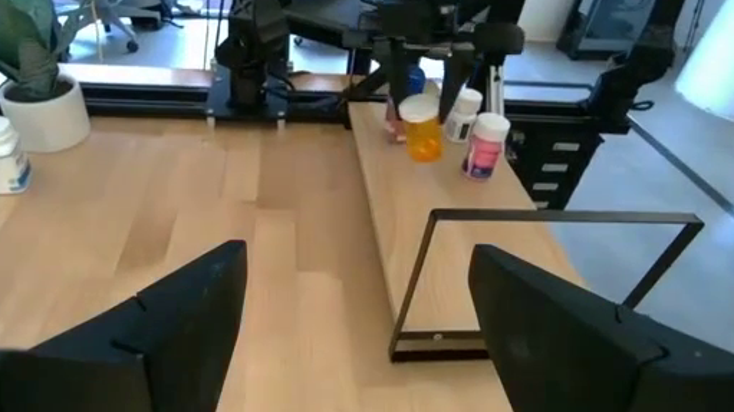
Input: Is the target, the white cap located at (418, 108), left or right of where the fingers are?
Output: Right
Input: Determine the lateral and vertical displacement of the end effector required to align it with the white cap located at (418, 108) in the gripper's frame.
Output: Right: 4.0 inches; down: 1.8 inches
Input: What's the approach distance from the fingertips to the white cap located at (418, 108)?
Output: 17.0 inches
